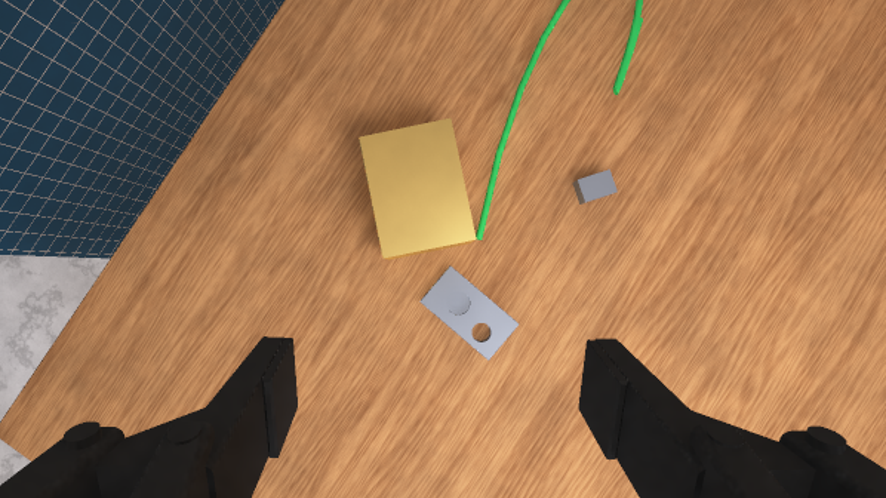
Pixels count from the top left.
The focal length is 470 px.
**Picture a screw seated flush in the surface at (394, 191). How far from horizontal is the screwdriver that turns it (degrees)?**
90 deg.

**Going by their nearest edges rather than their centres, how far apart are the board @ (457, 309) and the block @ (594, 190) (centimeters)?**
11.0 cm.

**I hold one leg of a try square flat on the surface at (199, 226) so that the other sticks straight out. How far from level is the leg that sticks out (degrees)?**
90 deg.

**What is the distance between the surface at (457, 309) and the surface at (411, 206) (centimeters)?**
10.1 cm.

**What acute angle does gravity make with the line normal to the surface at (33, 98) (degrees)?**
90 deg.

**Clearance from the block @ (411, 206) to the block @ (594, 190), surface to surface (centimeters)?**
9.6 cm.

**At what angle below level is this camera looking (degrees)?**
87 deg.

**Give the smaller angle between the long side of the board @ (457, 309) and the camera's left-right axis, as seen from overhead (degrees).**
40 deg.

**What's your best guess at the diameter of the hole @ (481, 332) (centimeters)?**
1.6 cm.

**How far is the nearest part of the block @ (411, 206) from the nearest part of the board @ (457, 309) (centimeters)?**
1.5 cm.

